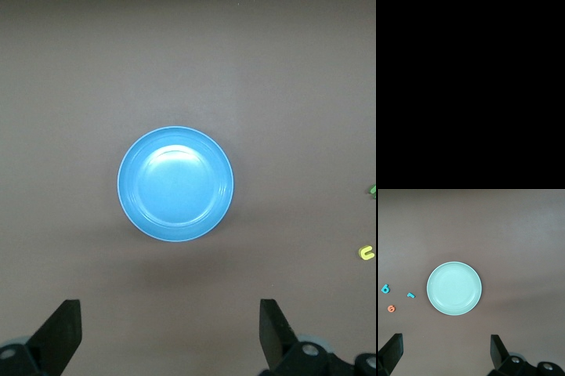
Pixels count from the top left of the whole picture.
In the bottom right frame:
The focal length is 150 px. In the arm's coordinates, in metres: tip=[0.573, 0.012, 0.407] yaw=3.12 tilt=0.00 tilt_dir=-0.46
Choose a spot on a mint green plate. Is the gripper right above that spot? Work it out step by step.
Mint green plate: pixel (454, 288)
Going straight down, the gripper lands at: (454, 286)
Gap right in the picture ≈ -0.002 m
Gap up in the picture ≈ -0.008 m
Picture right, in the arm's axes = (cos(yaw), sin(yaw)) = (cos(3.12), sin(3.12)) = (-1.000, 0.022)
Picture up, in the arm's axes = (-sin(yaw), cos(yaw)) = (-0.022, -1.000)
Move = gap right × picture right + gap up × picture up = -0.002 × (-1.000, 0.022) + (-0.008) × (-0.022, -1.000) = (0.002, 0.008) m
Goal = tip + move = (0.573, 0.012) + (0.002, 0.008) = (0.575, 0.020) m
Distance to move = √(0.002² + 0.008²) = 0.008 m
Lined up (within 0.02 m)? 0.008 < 0.02, so yes
